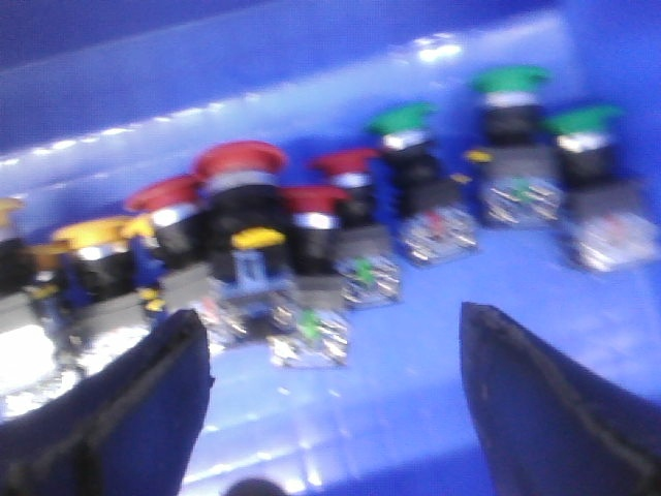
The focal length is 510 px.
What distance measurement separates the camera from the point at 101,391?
0.256 feet

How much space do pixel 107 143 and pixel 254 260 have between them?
0.137 meters

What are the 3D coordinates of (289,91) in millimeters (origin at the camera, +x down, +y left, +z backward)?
(-73, 23, -277)

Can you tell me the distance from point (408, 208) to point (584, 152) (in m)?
0.090

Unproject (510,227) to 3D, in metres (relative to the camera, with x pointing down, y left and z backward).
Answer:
(0.001, -0.089, -0.252)

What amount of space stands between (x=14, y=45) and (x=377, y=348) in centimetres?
24.2

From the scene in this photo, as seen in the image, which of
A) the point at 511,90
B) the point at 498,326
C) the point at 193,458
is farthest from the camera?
the point at 193,458

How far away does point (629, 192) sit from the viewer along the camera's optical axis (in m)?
0.246

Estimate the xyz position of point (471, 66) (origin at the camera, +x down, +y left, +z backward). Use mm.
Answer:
(-87, -77, -279)

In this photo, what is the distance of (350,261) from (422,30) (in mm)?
137

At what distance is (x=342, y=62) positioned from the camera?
0.279 metres

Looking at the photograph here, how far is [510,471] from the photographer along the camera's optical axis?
90mm

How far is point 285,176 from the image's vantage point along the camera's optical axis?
0.274 meters

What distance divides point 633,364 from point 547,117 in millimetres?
139

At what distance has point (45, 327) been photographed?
21.5 cm

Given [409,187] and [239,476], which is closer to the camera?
[409,187]

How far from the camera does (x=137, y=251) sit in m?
0.257

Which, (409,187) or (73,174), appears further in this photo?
(73,174)

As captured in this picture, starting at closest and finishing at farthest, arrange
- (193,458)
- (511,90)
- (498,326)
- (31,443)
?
(31,443), (498,326), (511,90), (193,458)

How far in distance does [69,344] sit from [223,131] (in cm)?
12.9

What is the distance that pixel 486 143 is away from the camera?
257 millimetres

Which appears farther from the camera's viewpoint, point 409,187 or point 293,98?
point 293,98

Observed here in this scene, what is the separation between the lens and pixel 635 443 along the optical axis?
61 millimetres
